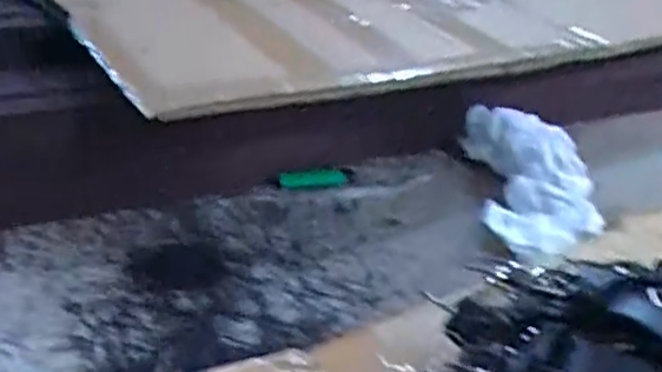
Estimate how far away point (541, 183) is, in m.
0.676
